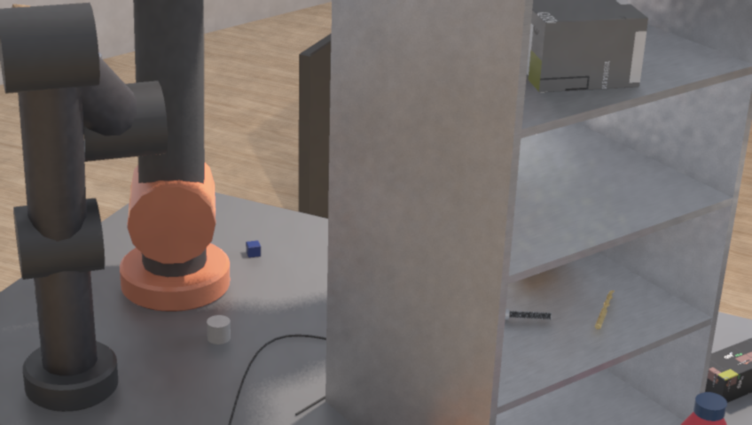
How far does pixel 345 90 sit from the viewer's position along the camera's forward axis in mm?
1289

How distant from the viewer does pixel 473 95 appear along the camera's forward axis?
112.4 cm

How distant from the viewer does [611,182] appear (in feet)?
4.395

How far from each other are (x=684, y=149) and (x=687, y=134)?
0.018m

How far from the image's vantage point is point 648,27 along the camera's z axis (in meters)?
1.344

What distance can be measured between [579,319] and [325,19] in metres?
3.635

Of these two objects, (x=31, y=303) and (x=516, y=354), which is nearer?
(x=516, y=354)

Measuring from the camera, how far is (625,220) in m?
1.265

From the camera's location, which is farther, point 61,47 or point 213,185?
point 213,185

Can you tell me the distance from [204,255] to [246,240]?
5.98 inches

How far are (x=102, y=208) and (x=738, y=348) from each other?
87.72 inches

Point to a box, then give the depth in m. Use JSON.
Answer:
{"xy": [585, 45], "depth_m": 1.161}

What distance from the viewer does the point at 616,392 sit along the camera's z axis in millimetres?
1500

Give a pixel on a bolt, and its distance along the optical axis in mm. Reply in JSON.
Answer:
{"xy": [527, 314], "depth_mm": 1360}

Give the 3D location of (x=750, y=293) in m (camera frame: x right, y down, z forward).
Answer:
(0.898, 0.195, 3.150)

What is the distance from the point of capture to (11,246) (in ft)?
10.647

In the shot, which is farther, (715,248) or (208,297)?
(208,297)

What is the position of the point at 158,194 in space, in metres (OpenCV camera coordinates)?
(-0.261, -0.022, 1.578)

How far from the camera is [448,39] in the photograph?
3.721 ft
